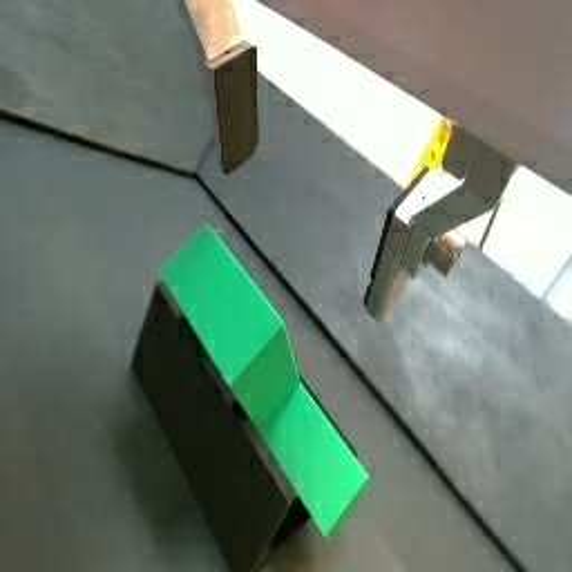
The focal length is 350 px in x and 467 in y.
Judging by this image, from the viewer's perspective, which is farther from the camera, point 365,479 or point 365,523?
point 365,523

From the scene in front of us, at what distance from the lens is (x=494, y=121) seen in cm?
5.9

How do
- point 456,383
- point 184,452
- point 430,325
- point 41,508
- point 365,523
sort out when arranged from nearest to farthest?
point 41,508 → point 184,452 → point 365,523 → point 456,383 → point 430,325

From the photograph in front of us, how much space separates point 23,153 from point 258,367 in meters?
0.32

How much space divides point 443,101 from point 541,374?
386 mm

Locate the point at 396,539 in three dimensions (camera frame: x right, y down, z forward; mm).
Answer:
(82, 132, 242)

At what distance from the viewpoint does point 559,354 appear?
0.36 metres

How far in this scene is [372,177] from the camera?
49.0cm

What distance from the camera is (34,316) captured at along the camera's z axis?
8.20 inches

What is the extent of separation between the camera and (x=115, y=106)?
432mm

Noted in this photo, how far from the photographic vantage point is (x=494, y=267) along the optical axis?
1.350 feet

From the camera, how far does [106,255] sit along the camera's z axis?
0.29 m

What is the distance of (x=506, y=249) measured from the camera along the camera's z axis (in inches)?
20.04

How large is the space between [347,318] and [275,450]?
0.785ft

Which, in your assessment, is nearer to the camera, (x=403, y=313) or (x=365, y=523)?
(x=365, y=523)

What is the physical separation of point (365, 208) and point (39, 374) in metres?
0.39

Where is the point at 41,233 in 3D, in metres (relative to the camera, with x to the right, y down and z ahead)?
(-0.180, -0.031, 0.262)

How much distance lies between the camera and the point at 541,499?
12.11 inches

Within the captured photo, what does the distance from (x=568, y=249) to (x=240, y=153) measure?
0.50m

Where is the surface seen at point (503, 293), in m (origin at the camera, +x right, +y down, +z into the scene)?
(0.256, 0.005, 0.395)

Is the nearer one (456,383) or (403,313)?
(456,383)

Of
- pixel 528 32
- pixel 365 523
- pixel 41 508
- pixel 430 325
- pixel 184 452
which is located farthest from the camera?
pixel 430 325

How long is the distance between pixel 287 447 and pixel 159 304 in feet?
0.31
